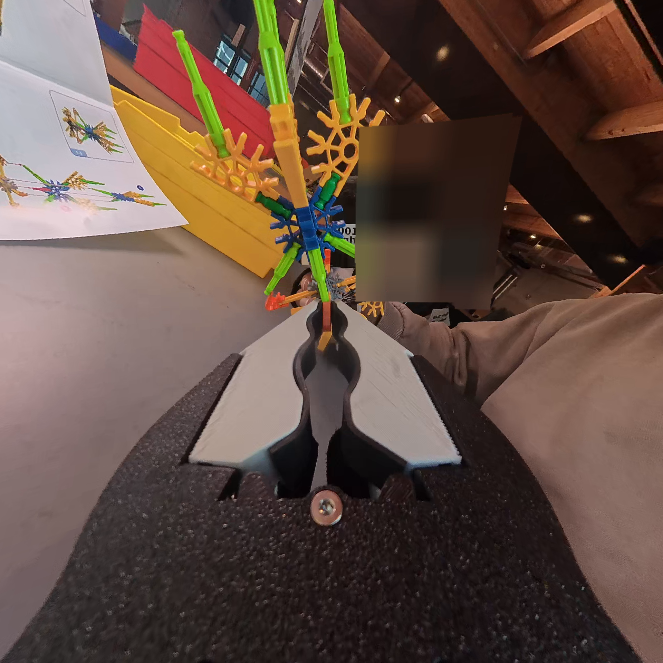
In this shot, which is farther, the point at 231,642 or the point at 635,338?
the point at 635,338

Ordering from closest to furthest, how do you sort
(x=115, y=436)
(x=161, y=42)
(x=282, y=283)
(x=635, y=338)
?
(x=115, y=436) → (x=635, y=338) → (x=282, y=283) → (x=161, y=42)

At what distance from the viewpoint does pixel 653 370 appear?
9.63 inches

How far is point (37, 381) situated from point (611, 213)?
18.752 feet

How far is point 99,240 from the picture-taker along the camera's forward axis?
273 mm

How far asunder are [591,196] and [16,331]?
5.512 metres

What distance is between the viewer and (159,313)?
0.245 m

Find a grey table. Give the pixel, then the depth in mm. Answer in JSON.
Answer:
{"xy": [107, 323], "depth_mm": 205}

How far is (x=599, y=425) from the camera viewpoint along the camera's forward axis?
0.790 ft

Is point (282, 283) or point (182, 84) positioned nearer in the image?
point (282, 283)

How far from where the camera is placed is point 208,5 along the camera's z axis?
3.712 meters

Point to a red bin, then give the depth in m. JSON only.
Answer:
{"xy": [224, 95], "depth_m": 0.580}

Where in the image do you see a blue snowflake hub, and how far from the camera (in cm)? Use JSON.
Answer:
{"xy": [308, 226], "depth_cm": 11.2}

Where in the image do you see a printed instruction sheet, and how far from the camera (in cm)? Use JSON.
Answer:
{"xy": [53, 143], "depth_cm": 25.7}

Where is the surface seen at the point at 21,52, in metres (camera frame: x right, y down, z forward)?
(-0.258, -0.233, 0.232)

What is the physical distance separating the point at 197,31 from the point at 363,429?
18.700ft

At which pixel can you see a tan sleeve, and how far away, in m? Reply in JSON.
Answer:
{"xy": [538, 394], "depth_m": 0.301}

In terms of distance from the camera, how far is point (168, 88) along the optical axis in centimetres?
57.1

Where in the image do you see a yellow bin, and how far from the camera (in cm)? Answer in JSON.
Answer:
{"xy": [201, 201], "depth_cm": 38.8}

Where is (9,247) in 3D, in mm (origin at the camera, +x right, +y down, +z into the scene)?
(-234, -61, 202)

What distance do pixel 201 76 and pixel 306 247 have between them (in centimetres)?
69.8

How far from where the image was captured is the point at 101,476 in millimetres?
134

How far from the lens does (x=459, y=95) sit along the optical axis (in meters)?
3.278
